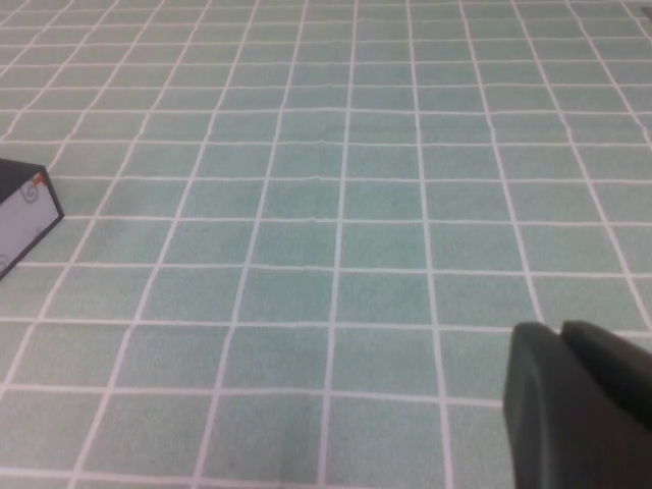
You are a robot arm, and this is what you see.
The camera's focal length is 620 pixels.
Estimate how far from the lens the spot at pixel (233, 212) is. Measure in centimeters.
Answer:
36.3
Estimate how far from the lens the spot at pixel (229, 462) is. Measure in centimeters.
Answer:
24.5
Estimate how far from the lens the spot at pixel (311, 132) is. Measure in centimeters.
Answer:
42.6
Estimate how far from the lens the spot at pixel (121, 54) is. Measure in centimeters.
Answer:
54.2
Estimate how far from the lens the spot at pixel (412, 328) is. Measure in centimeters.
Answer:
29.2
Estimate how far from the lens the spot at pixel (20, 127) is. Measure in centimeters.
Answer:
45.1
